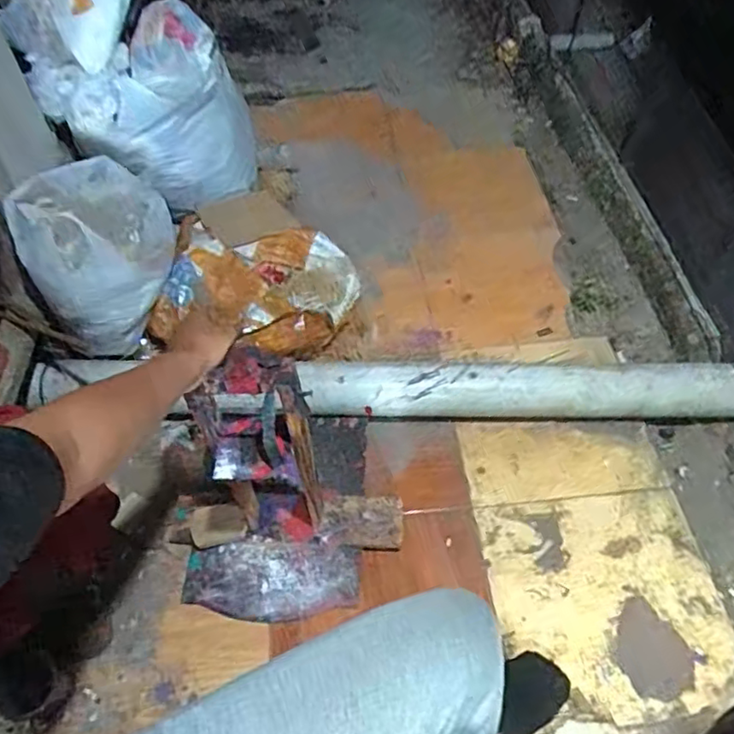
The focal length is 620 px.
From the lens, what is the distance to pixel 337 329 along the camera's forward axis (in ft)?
4.50

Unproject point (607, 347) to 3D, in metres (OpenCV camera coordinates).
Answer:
(0.549, -0.044, 1.435)

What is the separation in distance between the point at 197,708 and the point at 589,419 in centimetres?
101.6

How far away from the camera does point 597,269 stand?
1613 mm

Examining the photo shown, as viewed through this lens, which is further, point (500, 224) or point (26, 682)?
point (500, 224)

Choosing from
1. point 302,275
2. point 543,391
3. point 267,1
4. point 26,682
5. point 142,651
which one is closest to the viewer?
point 26,682

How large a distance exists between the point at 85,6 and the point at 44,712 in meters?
1.28

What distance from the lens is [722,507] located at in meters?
1.22

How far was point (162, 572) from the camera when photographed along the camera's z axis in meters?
1.16

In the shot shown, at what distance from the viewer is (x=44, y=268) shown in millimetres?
1098

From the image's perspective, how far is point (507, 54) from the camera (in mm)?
2064

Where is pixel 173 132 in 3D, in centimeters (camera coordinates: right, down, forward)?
(-41.0, -49.8, 132.8)

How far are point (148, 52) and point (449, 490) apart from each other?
1.02 m

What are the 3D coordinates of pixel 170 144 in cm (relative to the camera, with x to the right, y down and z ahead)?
(-41.0, -46.3, 130.5)

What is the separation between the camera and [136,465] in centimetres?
127.0

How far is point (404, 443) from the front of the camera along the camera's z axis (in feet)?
4.22

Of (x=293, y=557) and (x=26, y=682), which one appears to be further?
(x=293, y=557)

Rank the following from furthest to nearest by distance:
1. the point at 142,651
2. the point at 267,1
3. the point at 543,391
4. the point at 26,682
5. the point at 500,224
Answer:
the point at 267,1, the point at 500,224, the point at 543,391, the point at 142,651, the point at 26,682

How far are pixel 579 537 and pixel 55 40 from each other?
1.45m

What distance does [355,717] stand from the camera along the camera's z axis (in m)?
0.51

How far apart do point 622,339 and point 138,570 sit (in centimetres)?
114.2

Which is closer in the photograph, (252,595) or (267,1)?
(252,595)

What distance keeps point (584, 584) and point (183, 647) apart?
0.73 meters
